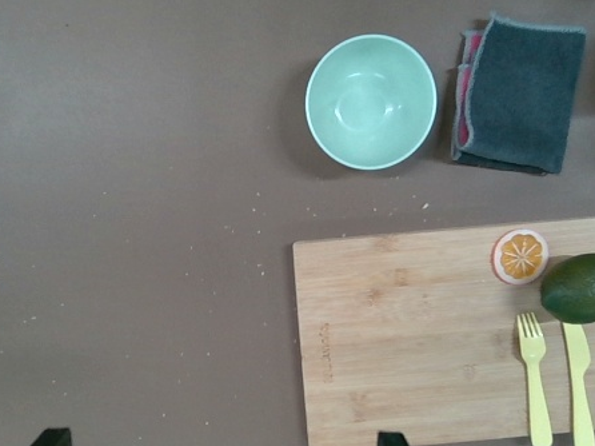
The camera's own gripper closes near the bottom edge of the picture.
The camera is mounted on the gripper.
Q: Along the gripper's pointing direction, how far is the fingertip plane from the blue bowl located at x=371, y=100 in meters? No need to be exact. Just the number.
A: 0.37
Q: lateral/vertical alignment correction for the blue bowl located at x=371, y=100
Report lengths in meters. No need to be exact. Just the number. Positive means right and up.
A: (0.12, 0.17)
Q: lateral delta fingertips to the wooden cutting board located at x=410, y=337
Report lengths in meters. No need to be exact. Just the number. Positive means right.
A: 0.17
Q: How far does the hand need to go straight ahead to be even with the wooden cutting board in meters? No need to be exact. Just the number.
A: 0.38
